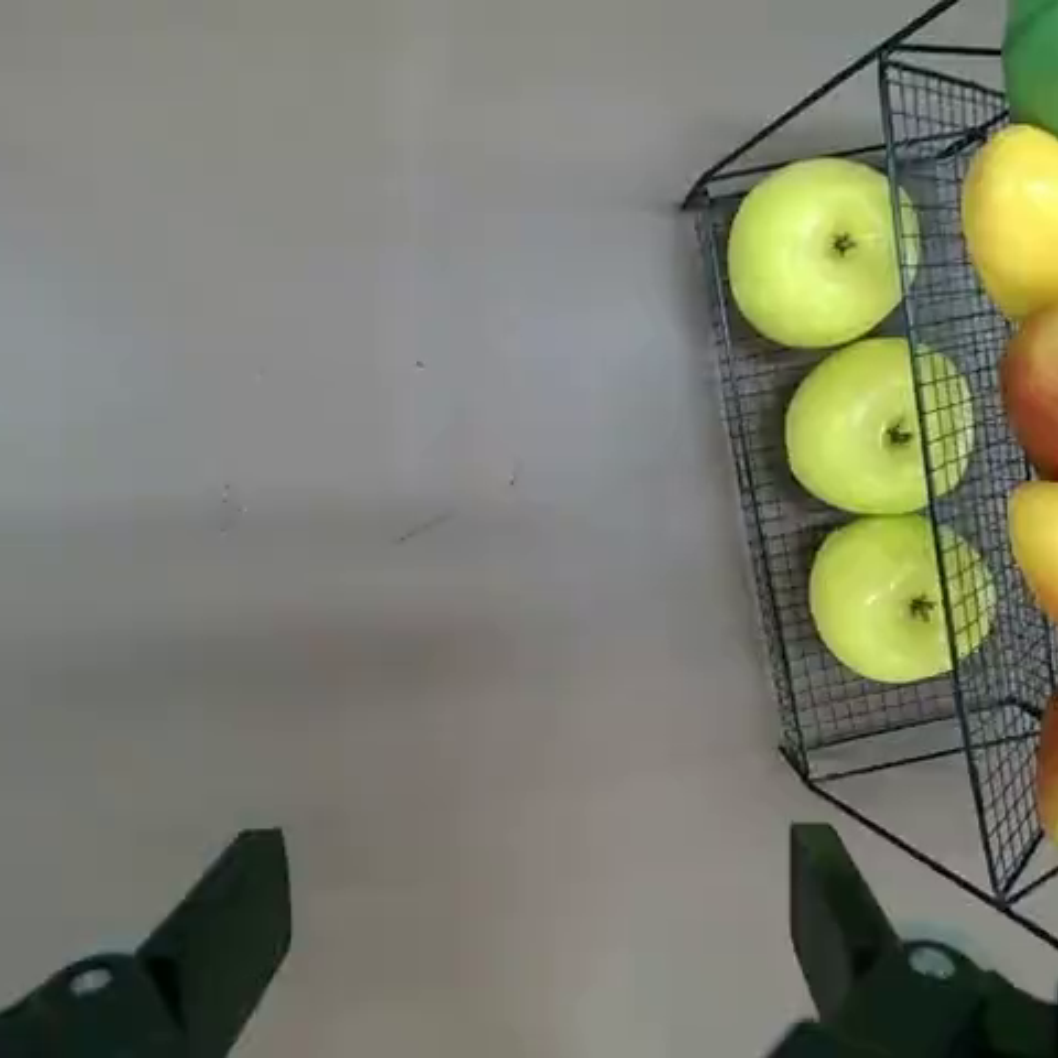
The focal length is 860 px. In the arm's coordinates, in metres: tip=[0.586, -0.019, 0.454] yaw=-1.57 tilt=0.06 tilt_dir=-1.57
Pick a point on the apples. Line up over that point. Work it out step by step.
Apples: at (878, 426)
Spot straight below the gripper: (545, 538)
Gap right in the picture ≈ 0.198 m
Gap up in the picture ≈ 0.074 m
Picture right, in the arm's axes = (cos(yaw), sin(yaw)) = (cos(-1.57), sin(-1.57)) = (0.001, -1.000)
Picture up, in the arm's axes = (-sin(yaw), cos(yaw)) = (1.000, 0.001)
Move = gap right · picture right + gap up · picture up = 0.198 · (0.001, -1.000) + 0.074 · (1.000, 0.001) = (0.074, -0.198) m
Target = tip + move = (0.586, -0.019) + (0.074, -0.198) = (0.660, -0.217) m
Length of the move = √(0.074² + (-0.198)²) = 0.211 m
Lined up already (within 0.02 m)? 0.211 ≥ 0.02, so no
